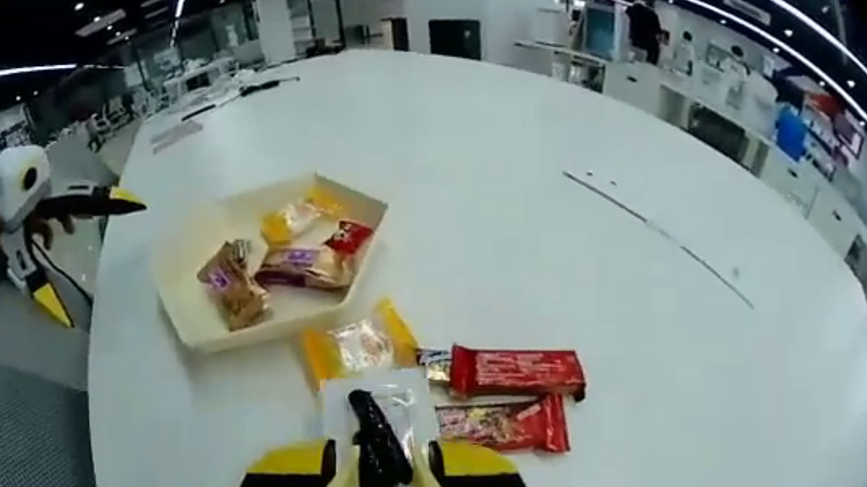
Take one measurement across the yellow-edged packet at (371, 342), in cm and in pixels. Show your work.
Actual size ~ 6.8 cm
Edge pixels: (308, 365), (408, 329)
Size in the image = sqrt((408 - 308)**2 + (365 - 329)**2) = 106 px
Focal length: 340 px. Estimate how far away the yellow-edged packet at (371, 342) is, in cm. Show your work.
Depth = focal length * actual size / size in the image = 340 * 6.8 / 106 = 21.8 cm
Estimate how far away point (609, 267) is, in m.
0.261
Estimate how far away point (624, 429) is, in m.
0.165
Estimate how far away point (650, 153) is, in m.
0.434
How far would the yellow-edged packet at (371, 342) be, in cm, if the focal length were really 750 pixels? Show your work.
Depth = focal length * actual size / size in the image = 750 * 6.8 / 106 = 48.1 cm
